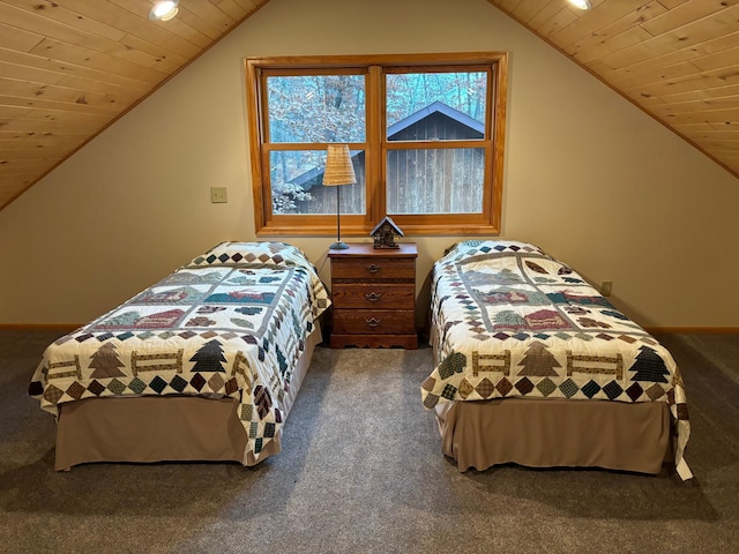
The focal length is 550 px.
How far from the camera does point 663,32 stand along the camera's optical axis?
7.06 feet

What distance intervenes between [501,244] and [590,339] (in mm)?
1252

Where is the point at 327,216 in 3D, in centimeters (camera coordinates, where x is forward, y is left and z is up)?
(361, 28, 40)

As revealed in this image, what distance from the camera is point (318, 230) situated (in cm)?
355

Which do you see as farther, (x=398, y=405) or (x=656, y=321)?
(x=656, y=321)

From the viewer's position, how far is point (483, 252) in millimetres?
3221

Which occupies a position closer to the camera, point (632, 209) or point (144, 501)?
point (144, 501)

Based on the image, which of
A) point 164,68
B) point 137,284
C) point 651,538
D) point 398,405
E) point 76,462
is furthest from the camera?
point 137,284

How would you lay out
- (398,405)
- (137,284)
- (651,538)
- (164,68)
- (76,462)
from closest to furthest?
1. (651,538)
2. (76,462)
3. (398,405)
4. (164,68)
5. (137,284)

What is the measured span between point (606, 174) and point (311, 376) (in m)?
2.16

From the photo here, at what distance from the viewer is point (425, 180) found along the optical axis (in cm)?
354

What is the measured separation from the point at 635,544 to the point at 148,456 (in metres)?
1.79

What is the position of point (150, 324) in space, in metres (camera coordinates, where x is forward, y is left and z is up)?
(2.29, 0.91, -0.20)

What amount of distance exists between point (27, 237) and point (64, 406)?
200cm

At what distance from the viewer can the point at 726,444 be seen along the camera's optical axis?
7.57ft

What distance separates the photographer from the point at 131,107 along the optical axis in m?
3.35

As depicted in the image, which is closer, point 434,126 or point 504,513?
point 504,513

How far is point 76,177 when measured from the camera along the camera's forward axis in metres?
3.50

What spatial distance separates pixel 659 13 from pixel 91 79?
2.49m

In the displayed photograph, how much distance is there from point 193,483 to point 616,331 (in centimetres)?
175

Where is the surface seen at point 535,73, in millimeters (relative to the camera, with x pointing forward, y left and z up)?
(3244, -981, 1207)

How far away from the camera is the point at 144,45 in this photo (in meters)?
2.68

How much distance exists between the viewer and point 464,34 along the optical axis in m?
3.21
